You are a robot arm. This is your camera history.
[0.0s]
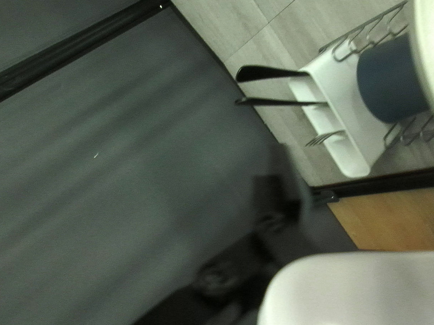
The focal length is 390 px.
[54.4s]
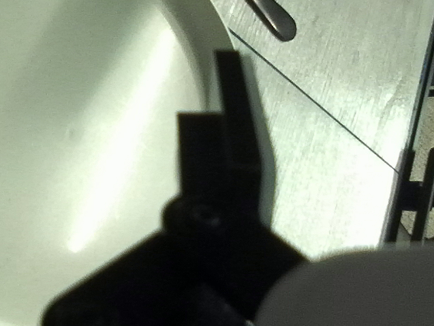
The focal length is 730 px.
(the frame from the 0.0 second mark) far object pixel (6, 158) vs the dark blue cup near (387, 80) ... pixel (6, 158)
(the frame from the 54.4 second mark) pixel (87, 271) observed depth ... 17.1 in
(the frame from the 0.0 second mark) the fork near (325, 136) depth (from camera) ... 20.2 in
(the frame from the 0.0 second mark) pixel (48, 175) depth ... 24.6 in
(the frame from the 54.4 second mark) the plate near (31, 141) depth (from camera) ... 16.1 in
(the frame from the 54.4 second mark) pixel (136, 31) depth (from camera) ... 18.2 in
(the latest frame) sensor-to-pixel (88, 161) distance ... 17.2 in
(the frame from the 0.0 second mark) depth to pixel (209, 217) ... 27.6 in
